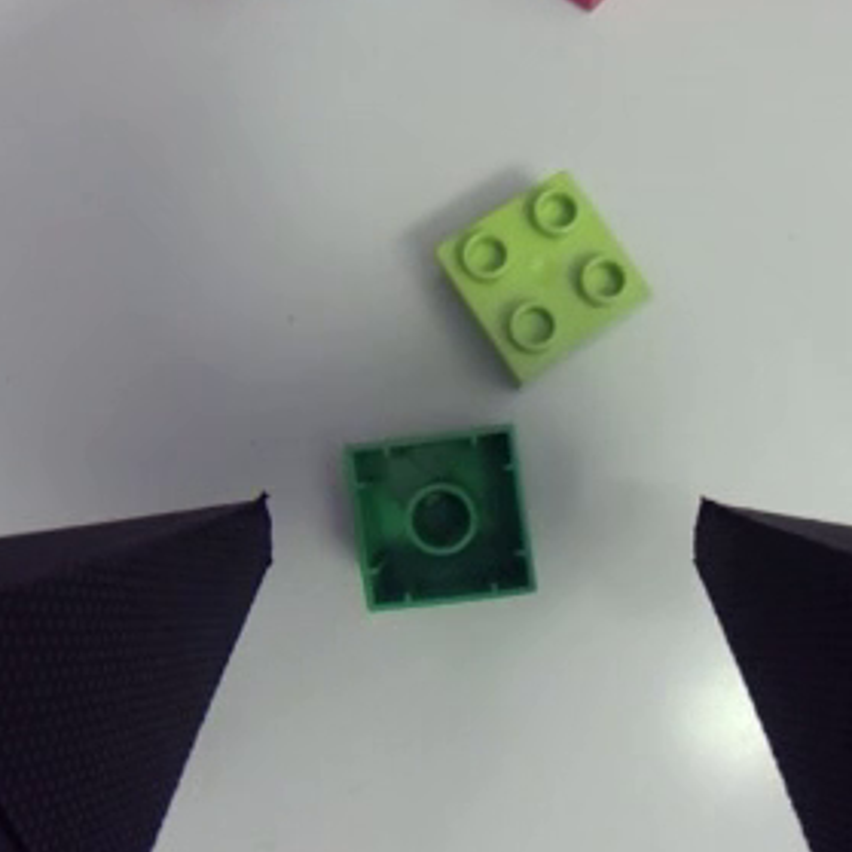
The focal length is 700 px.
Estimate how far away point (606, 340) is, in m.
0.150
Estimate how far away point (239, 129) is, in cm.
15.8
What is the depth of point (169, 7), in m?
0.165
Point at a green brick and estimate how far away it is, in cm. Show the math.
Position in the image: (542, 273)
Endpoints: (499, 208), (585, 338)
Size in the image = sqrt((585 - 499)^2 + (338 - 208)^2) = 156 px
Real size ≈ 3.0 cm
Distance = focal length * real size / size in the image = 700 * 3.0 / 156 = 13.5 cm
